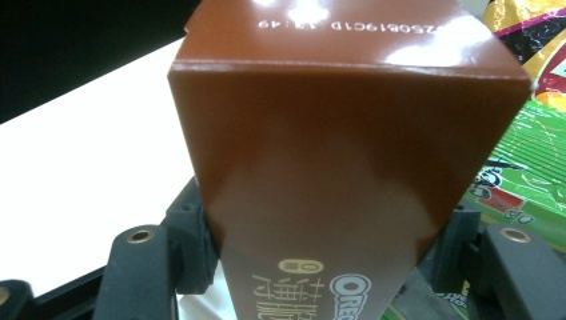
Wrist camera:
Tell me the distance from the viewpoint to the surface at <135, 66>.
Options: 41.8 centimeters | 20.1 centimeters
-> 41.8 centimeters
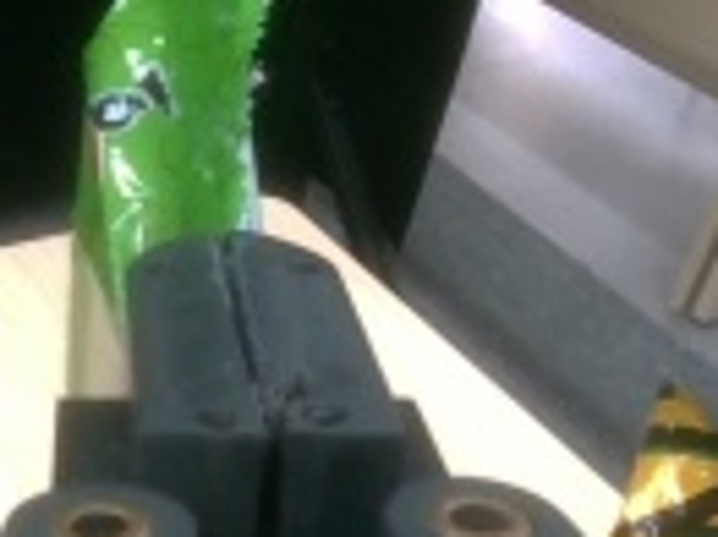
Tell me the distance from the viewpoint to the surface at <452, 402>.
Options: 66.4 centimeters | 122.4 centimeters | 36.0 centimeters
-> 66.4 centimeters
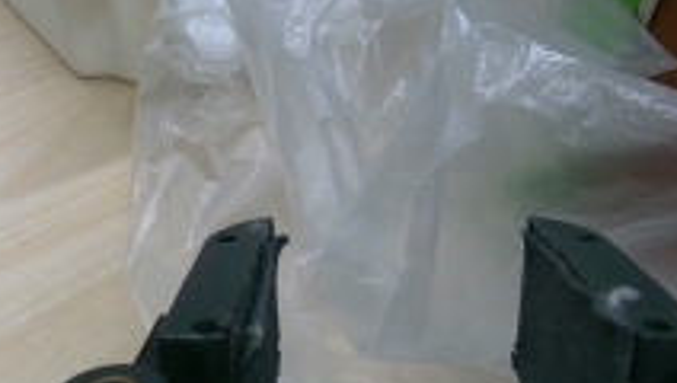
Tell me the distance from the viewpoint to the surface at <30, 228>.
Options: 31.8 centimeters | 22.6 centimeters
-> 22.6 centimeters
